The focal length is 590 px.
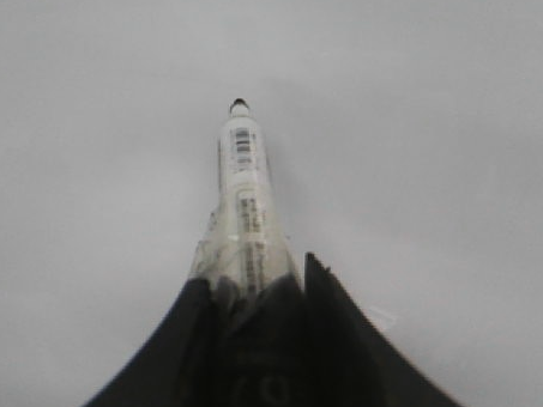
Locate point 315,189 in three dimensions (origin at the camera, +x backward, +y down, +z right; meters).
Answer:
(-0.255, -0.006, 0.019)

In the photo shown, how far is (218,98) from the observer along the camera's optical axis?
259mm

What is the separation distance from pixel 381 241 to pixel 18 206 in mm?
191

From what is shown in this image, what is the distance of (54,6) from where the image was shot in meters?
0.271

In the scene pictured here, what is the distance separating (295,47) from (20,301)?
8.50 inches

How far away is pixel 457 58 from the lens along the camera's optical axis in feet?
0.737

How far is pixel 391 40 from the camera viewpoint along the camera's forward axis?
0.755ft

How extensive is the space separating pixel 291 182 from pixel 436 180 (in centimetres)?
6.0

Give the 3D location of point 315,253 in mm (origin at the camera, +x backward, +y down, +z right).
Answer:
(-265, 22, 20)

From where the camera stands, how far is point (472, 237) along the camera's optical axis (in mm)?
240

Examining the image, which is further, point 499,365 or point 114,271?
point 114,271

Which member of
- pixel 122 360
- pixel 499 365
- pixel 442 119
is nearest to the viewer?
pixel 442 119

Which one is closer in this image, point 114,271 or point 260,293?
point 260,293

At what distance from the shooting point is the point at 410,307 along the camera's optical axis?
259 millimetres

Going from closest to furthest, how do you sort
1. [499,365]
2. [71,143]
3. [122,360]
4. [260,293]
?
[260,293] < [499,365] < [71,143] < [122,360]

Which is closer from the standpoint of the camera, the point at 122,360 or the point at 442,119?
the point at 442,119

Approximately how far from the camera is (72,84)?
0.281 metres

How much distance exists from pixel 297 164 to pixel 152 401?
0.187 meters

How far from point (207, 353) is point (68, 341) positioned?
279 millimetres

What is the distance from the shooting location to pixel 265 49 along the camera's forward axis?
246 millimetres

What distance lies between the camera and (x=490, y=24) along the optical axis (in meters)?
0.217

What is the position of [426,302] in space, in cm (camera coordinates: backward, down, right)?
(-25.5, 4.1, 6.5)
